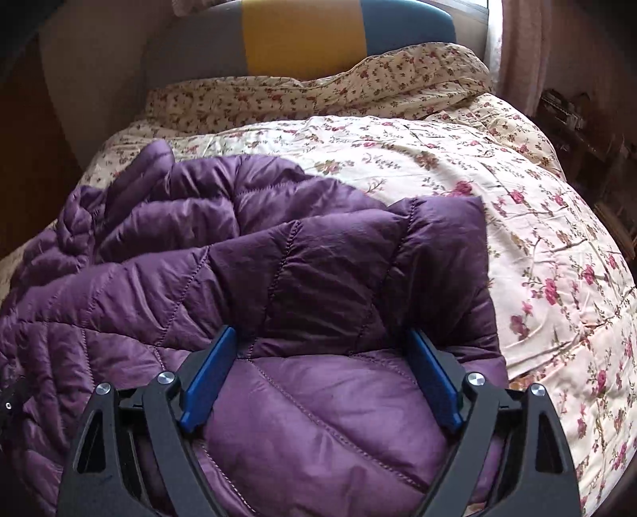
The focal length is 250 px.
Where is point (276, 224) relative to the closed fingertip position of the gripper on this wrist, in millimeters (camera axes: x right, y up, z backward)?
(-27, 65, -21)

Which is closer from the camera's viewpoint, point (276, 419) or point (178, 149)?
point (276, 419)

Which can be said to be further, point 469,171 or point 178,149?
point 178,149

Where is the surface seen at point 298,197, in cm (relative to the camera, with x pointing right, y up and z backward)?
(-1.3, 4.8, -16.0)

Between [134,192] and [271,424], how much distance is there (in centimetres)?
20.8

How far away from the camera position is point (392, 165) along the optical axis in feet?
0.748

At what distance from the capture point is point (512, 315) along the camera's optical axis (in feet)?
0.430

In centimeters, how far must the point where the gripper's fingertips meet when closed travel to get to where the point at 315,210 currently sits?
7.9

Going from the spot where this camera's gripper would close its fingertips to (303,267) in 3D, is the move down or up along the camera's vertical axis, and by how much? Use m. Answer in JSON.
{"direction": "up", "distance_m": 0.037}

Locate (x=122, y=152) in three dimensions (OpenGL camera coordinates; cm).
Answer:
(-50.8, 30.7, -43.9)

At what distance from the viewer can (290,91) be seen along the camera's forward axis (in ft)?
1.908

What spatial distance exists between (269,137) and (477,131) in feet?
1.624

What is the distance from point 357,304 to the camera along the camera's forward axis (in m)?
0.110

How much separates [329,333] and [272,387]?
35 mm

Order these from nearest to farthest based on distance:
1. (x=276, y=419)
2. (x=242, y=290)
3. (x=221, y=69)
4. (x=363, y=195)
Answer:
(x=276, y=419) < (x=242, y=290) < (x=363, y=195) < (x=221, y=69)

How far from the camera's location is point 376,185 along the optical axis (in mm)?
210

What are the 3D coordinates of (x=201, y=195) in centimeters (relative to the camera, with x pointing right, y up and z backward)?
(-8.7, 5.6, -16.4)

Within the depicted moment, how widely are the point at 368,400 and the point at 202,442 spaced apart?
0.202 ft

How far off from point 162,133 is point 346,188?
0.725 metres

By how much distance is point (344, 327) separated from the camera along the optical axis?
0.109 m

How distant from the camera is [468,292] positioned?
98mm

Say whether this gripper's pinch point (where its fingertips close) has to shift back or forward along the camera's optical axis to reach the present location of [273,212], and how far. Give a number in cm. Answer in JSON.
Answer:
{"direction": "forward", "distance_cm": 2.5}

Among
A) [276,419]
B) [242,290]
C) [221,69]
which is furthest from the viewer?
[221,69]

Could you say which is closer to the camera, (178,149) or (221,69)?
(178,149)

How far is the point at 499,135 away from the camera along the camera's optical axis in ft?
1.688

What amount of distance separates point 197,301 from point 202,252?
0.029 meters

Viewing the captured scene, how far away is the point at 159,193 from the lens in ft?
0.546
